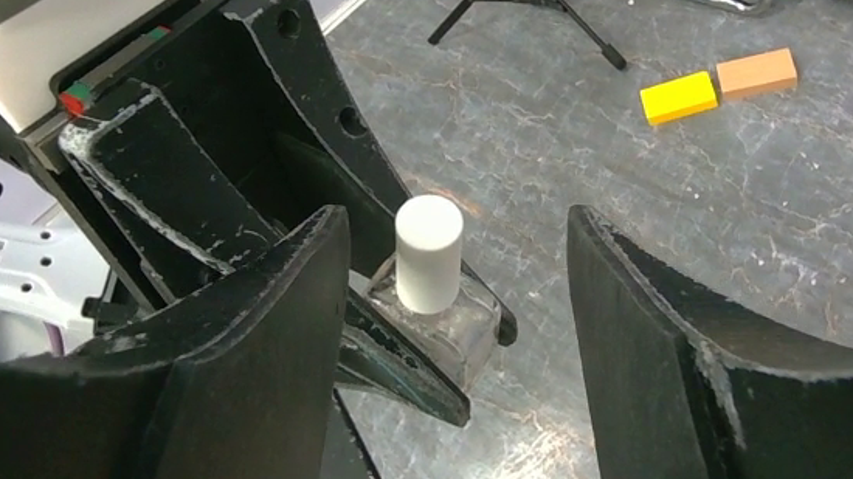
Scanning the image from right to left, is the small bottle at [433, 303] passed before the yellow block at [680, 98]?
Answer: No.
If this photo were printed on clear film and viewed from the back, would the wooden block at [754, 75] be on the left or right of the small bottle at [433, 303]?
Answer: Left.
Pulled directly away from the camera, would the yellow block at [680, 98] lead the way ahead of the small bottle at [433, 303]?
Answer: Yes.
